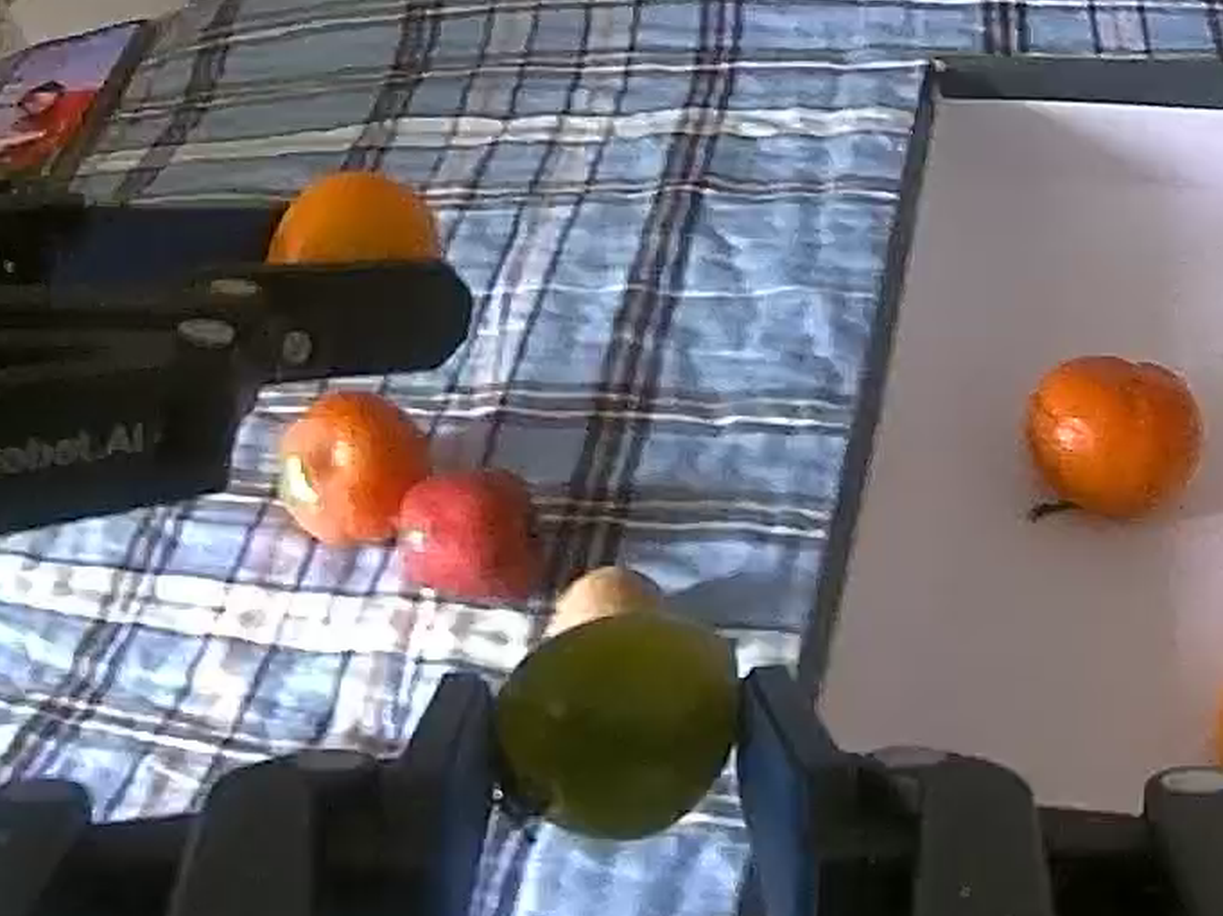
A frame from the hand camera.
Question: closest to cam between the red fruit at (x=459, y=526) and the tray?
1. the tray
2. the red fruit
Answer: 2

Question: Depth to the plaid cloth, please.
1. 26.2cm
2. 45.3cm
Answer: 2

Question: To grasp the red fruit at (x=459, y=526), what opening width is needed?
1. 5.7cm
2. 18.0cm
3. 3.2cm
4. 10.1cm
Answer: 3

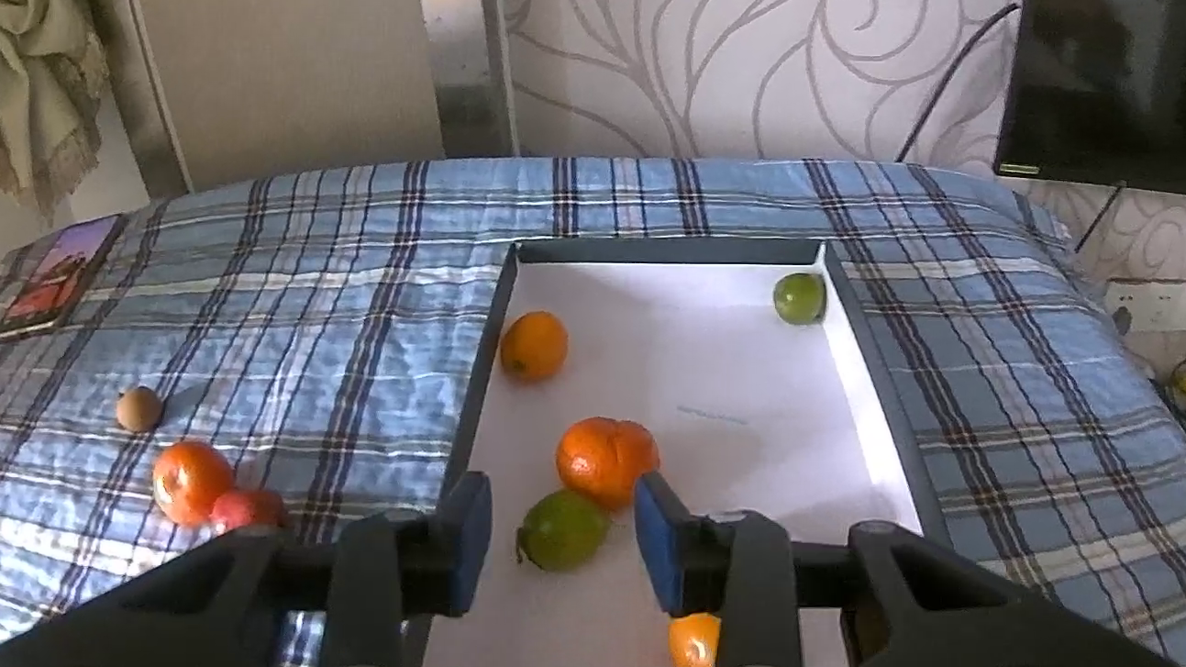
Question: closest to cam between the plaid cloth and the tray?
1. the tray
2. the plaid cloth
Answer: 1

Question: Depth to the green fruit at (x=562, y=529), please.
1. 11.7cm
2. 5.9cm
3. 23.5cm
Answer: 3

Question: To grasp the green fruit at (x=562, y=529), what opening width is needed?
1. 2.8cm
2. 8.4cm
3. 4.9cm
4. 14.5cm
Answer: 1

